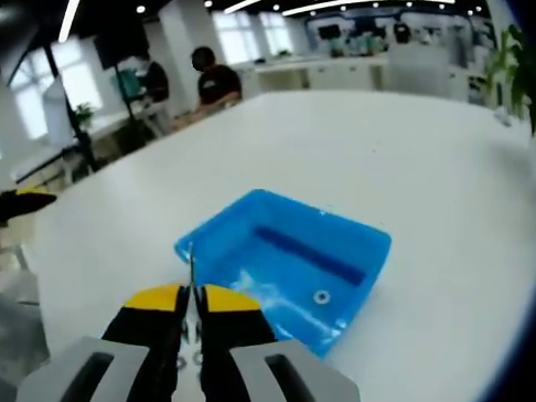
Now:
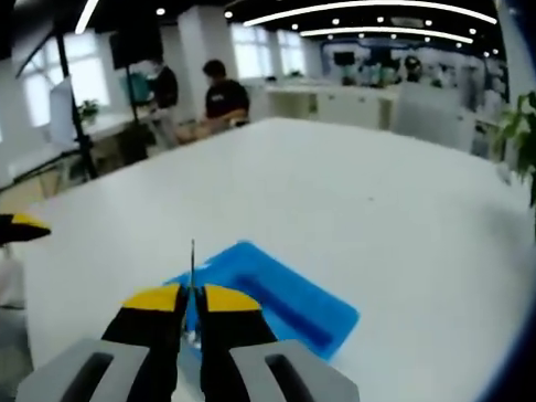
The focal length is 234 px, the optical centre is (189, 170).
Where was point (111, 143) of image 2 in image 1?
[110, 142]
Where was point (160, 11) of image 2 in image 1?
[140, 9]
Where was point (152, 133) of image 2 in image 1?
[150, 128]
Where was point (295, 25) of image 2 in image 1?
[276, 6]
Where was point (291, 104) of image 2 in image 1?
[283, 82]
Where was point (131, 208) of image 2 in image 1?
[138, 189]
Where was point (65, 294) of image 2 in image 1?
[78, 279]
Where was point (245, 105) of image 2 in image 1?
[237, 88]
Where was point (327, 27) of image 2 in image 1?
[308, 3]
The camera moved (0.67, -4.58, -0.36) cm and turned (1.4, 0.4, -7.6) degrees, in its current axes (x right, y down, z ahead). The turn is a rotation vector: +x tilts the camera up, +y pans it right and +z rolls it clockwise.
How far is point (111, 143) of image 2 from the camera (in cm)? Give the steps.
Match in image 1: (110, 142)
Lens distortion: small
With the camera's turn undone = (110, 142) rotated by (-1.4, -0.4, 7.6) degrees = (112, 137)
Parallax in y = 137 − 143 = -6 px, too small to triangulate
Depth ≈ 273.4 cm
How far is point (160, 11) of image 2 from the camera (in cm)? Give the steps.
Match in image 1: (140, 9)
Lens distortion: too large to triangulate
Depth ≈ 360.8 cm
